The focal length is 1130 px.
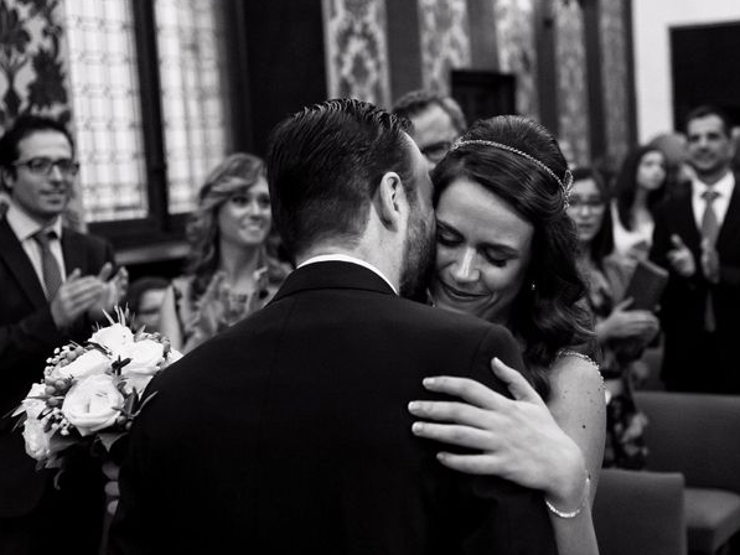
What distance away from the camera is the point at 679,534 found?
10.3 ft

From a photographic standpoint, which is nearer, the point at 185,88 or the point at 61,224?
the point at 61,224

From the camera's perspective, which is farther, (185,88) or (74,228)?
(185,88)

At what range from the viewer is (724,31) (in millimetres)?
12731

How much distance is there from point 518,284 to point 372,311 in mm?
755

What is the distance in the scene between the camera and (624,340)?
4035mm

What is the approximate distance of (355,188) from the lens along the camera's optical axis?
148 centimetres

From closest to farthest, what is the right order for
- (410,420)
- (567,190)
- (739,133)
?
(410,420), (567,190), (739,133)

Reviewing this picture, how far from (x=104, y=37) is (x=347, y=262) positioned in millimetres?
3773

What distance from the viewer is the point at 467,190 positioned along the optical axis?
2057mm

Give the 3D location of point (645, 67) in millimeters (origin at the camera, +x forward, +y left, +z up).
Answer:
(12792, -3093, 2362)

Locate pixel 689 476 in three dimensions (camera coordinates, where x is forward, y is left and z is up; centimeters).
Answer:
(430, -121, -75)

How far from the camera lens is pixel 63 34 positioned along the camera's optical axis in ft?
12.9

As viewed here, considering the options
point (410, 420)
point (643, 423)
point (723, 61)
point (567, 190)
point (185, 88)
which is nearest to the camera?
point (410, 420)

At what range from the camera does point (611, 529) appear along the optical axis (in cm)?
314

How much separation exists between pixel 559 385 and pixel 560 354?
8 cm

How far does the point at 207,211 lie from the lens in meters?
4.14

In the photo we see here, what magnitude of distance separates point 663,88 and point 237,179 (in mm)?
9583

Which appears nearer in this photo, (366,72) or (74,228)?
(74,228)

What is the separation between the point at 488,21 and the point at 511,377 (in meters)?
6.77

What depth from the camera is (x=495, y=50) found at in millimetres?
8008

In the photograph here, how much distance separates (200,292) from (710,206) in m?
2.34

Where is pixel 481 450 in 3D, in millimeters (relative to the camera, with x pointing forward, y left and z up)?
(1408, -138, -214)
